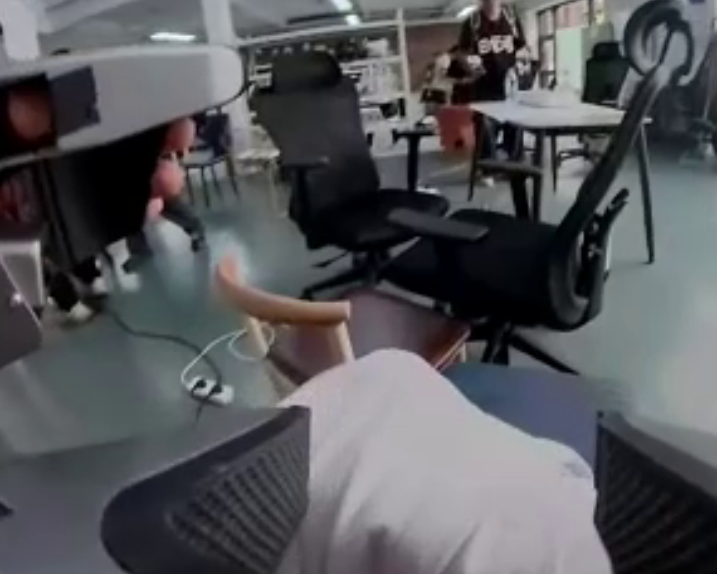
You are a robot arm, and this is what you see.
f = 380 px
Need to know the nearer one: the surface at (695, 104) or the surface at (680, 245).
The surface at (680, 245) sits closer.

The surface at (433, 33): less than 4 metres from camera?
no

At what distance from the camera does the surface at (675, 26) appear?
The camera is 0.47 metres from the surface at (675, 26).

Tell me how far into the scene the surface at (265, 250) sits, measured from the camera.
It's about 2.45 metres away.

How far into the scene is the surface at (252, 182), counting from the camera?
Maybe 3.99 metres.

